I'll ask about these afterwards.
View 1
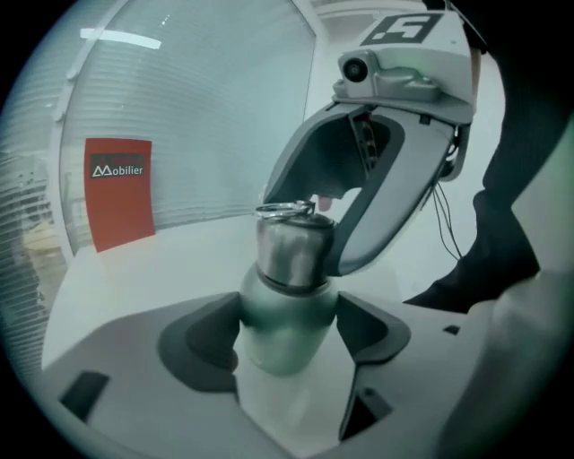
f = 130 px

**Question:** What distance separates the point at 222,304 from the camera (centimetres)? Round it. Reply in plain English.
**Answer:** The point at 222,304 sits 6 cm from the camera.

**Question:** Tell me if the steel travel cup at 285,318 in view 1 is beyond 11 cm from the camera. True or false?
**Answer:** False

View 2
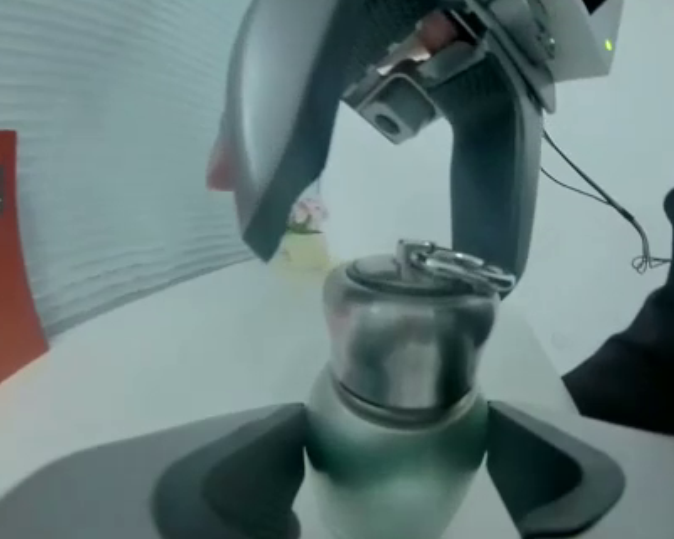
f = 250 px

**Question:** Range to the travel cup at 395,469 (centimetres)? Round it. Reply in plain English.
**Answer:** From the viewpoint of this photo, the travel cup at 395,469 is 6 cm away.

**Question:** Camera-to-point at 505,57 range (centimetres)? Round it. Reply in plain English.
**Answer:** From the lens, the point at 505,57 is about 6 cm away.

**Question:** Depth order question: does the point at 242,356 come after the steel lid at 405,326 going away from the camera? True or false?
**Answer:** True

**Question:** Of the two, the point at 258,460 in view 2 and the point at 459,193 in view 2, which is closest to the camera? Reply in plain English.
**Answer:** The point at 258,460 in view 2 and the point at 459,193 in view 2 differ in depth, and the closer of them is the point at 258,460 in view 2.

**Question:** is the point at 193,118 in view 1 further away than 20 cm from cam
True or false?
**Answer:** True

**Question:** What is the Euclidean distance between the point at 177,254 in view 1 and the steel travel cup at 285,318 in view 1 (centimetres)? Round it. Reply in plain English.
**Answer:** Measured point to point, the point at 177,254 in view 1 and the steel travel cup at 285,318 in view 1 are 30 cm apart.

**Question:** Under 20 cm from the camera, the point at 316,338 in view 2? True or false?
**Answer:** False

